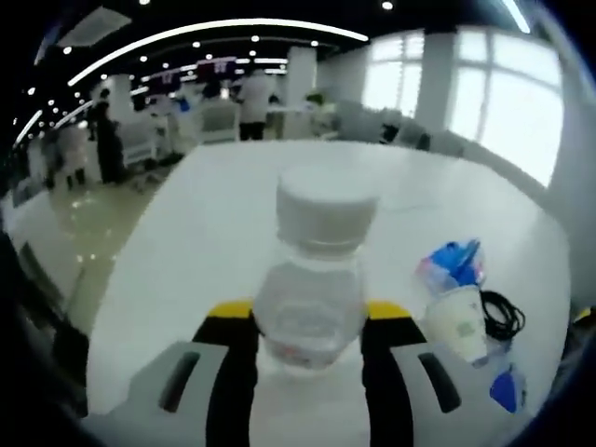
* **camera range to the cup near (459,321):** 0.13 m
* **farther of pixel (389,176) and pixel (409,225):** Pixel (389,176)
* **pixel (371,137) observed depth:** 2.10 m
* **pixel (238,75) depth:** 2.14 m
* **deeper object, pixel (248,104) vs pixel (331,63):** Pixel (331,63)
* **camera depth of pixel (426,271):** 0.24 m
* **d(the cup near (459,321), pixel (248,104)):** 2.61 m
